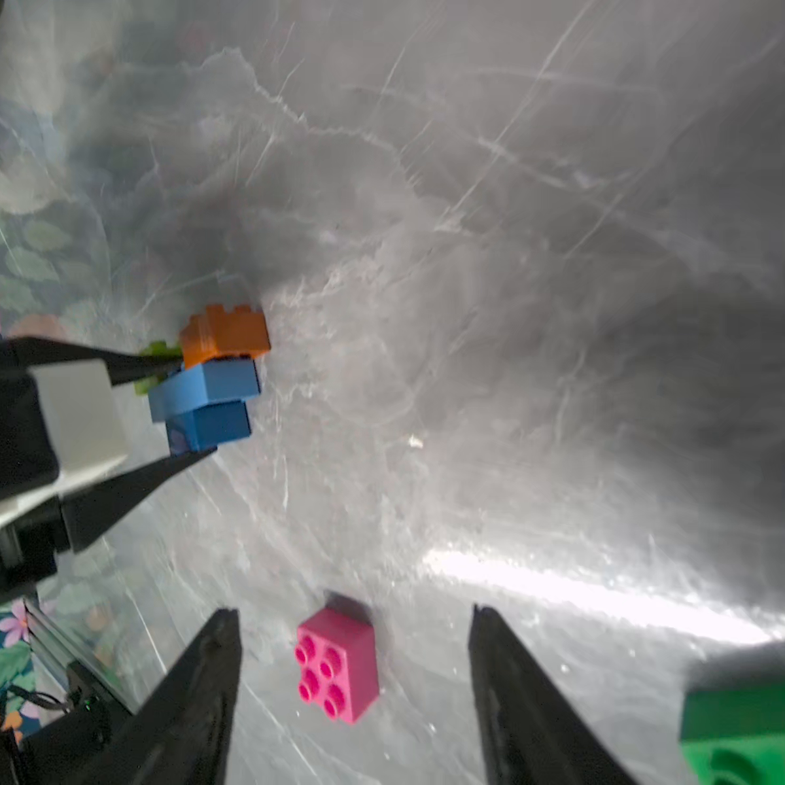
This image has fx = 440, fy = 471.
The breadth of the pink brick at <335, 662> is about 35 mm.
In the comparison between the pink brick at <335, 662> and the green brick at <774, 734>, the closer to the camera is the green brick.
